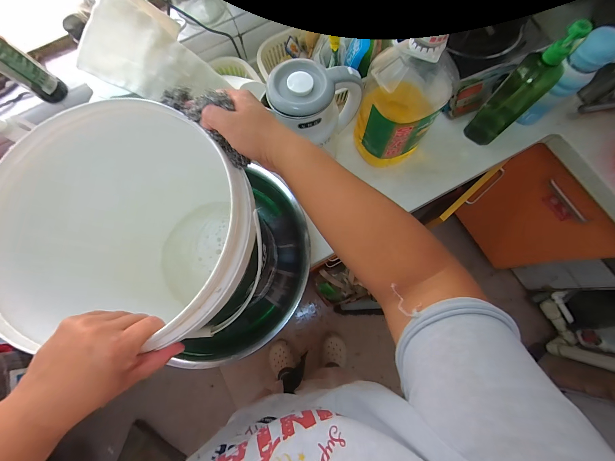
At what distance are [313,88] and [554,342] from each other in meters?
1.357

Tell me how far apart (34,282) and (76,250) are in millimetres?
74

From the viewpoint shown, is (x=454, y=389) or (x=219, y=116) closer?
(x=454, y=389)

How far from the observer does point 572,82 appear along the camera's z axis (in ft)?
1.937

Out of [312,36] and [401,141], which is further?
[312,36]

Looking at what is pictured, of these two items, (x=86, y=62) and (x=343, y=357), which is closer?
(x=86, y=62)

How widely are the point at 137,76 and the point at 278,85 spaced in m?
0.246

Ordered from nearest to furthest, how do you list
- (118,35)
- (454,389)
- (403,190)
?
(454,389), (118,35), (403,190)

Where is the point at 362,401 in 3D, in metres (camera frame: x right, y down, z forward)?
(0.057, 0.180, 0.273)

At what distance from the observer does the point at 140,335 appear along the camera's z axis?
23.9 cm

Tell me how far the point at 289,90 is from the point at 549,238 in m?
1.044

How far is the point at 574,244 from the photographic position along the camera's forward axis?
0.841m

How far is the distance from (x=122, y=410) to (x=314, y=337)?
3.227 ft

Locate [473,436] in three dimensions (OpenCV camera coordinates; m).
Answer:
(0.098, 0.122, 0.154)

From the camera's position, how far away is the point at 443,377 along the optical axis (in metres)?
0.186

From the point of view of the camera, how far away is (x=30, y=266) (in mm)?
369

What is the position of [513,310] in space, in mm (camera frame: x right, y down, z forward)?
(908, 354, 1145)

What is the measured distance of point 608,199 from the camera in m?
0.623

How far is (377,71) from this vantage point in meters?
0.492

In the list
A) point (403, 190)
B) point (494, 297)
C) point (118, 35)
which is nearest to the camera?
point (118, 35)

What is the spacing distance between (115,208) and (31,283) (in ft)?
0.566

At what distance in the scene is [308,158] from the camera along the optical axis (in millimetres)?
278

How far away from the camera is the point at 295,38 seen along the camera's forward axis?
2.394 feet
